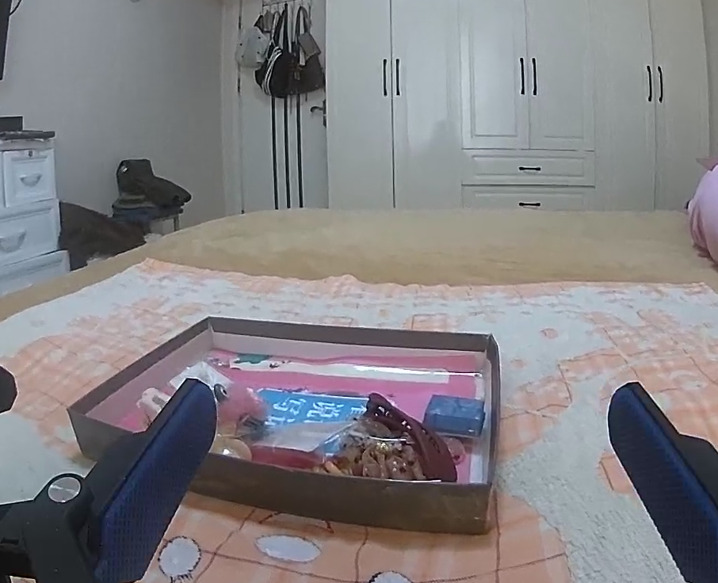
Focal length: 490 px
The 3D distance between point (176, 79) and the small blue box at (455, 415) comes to 10.2 feet.
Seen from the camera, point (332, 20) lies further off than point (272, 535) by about 7.7 feet.
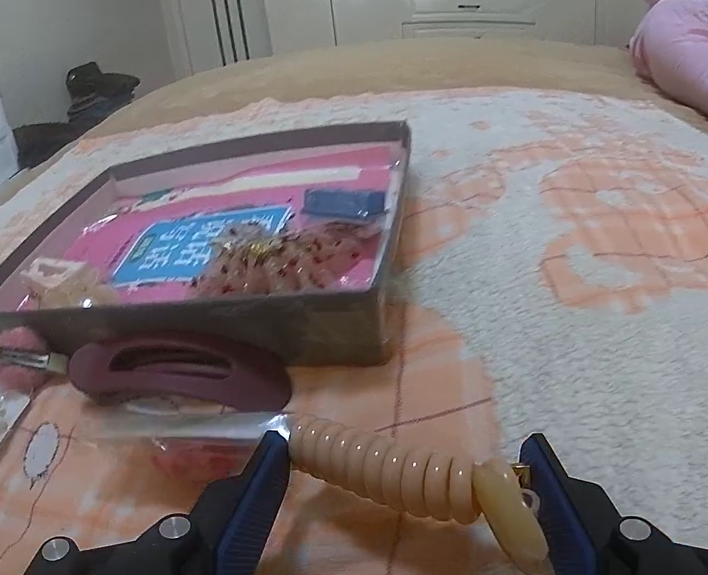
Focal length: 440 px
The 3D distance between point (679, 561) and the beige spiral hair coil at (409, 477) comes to 0.2 feet.
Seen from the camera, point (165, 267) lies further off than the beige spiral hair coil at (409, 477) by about 0.6 feet.
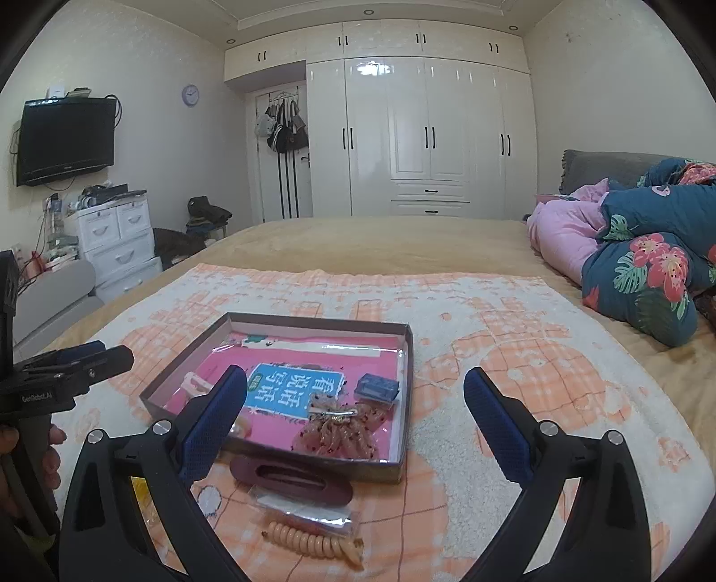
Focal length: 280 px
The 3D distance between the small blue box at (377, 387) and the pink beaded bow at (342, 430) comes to 0.2 feet.
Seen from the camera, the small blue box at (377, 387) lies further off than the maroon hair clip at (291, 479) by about 0.3 feet.
